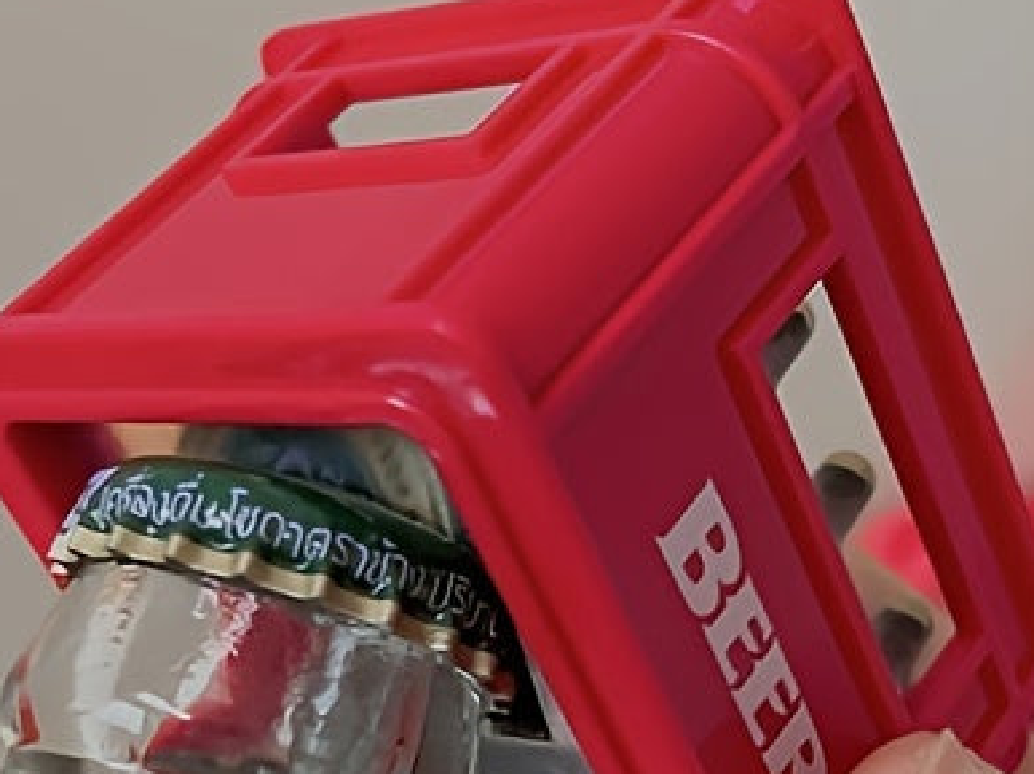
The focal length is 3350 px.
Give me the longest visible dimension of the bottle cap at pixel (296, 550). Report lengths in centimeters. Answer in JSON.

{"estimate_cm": 2.9}

